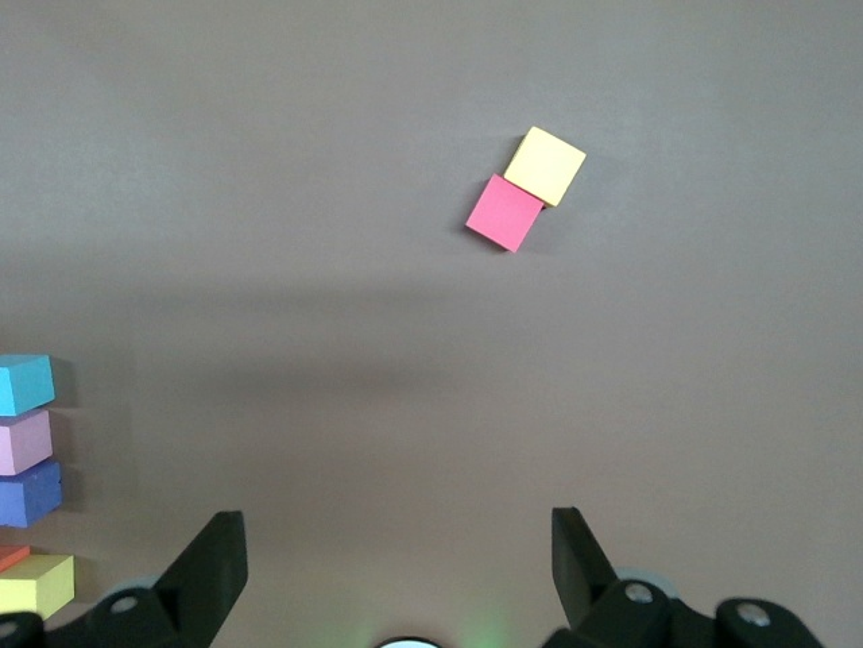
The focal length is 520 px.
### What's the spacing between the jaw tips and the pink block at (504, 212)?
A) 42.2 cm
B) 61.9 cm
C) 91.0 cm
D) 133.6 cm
A

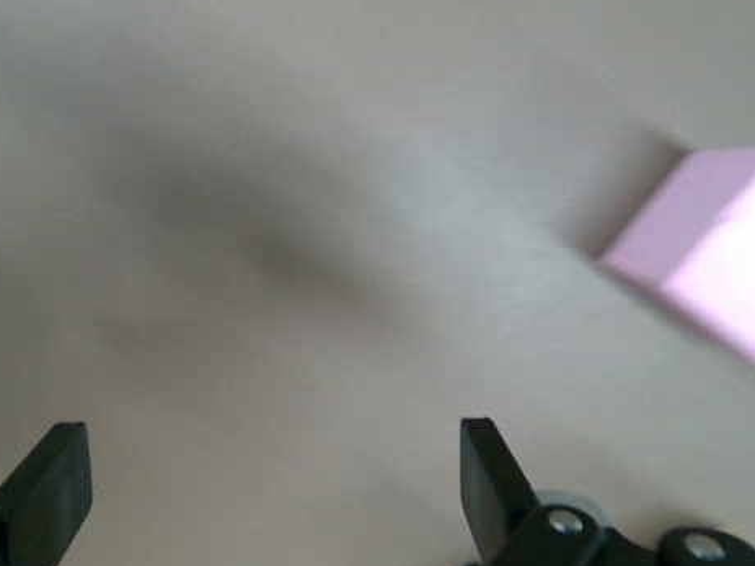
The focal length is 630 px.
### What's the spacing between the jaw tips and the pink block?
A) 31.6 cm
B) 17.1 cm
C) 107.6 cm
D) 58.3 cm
B

